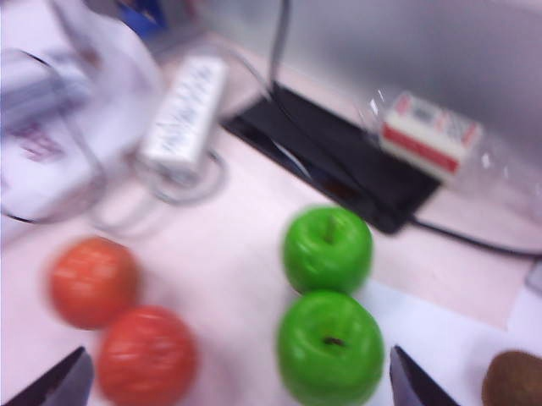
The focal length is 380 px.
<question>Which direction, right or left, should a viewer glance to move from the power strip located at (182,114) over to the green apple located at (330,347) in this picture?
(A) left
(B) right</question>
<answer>B</answer>
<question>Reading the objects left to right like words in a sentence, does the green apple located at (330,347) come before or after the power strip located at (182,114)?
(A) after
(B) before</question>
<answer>A</answer>
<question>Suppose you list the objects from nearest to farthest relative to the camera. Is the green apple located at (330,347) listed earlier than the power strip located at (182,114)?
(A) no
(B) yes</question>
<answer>B</answer>
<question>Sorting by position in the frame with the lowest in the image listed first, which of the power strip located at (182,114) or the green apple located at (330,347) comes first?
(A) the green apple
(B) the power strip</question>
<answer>A</answer>
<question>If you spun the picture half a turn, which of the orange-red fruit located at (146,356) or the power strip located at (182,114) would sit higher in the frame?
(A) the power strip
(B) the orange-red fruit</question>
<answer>B</answer>
